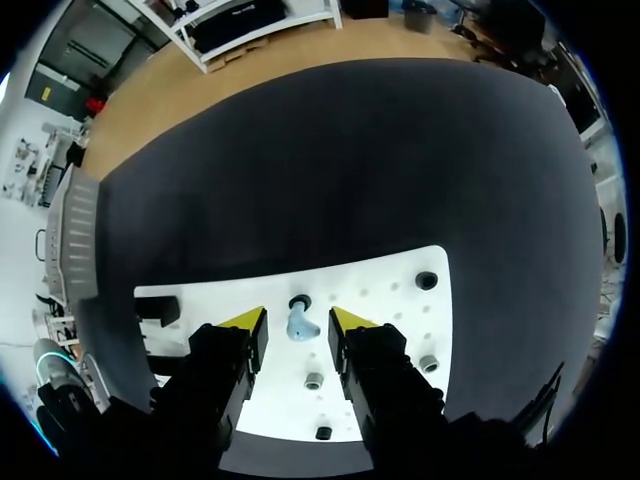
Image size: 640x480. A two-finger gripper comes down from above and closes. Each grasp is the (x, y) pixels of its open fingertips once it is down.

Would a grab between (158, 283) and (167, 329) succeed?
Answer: Yes

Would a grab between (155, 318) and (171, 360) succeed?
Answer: No

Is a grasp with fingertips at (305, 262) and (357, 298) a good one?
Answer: No

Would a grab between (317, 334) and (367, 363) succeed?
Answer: No

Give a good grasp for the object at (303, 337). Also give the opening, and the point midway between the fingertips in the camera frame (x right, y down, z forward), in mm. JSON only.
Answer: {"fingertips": [[284, 329], [327, 295]], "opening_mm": 36, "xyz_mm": [-1, 49, 125]}

